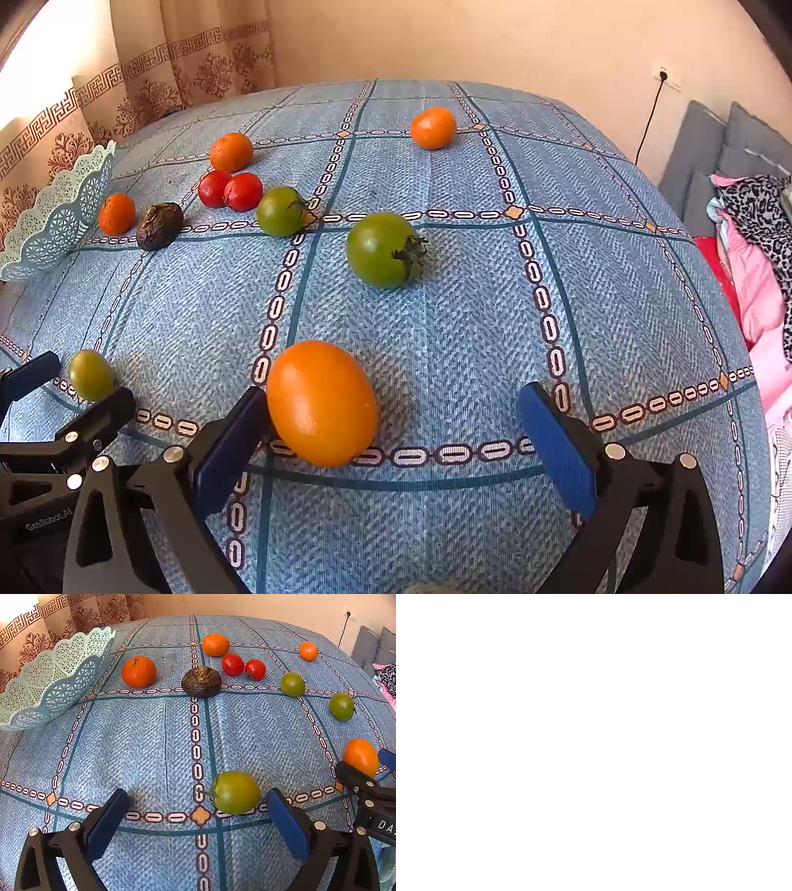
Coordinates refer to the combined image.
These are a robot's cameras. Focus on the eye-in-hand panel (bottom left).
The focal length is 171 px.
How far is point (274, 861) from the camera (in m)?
0.082
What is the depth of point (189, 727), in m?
0.147
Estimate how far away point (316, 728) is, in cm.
14.6
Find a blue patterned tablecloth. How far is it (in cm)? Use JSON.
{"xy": [142, 741], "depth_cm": 13.9}
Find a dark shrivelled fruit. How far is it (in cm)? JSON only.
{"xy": [201, 681], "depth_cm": 15.6}
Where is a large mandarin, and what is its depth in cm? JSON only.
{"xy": [139, 671], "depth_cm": 16.0}
